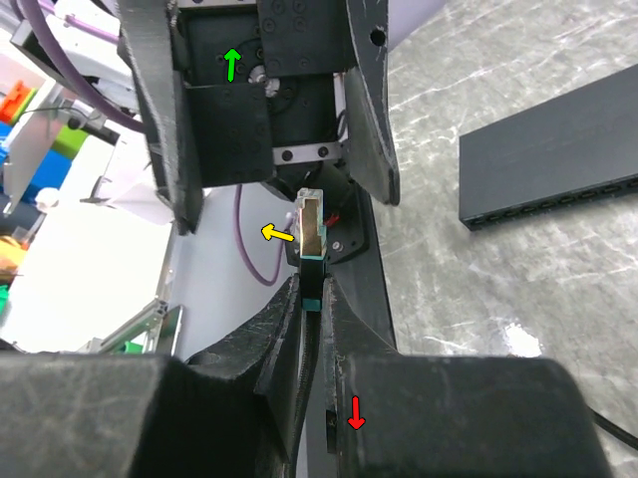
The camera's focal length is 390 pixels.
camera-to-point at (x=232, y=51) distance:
19 cm.
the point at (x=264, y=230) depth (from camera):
64 cm.
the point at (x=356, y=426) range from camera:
3 cm.
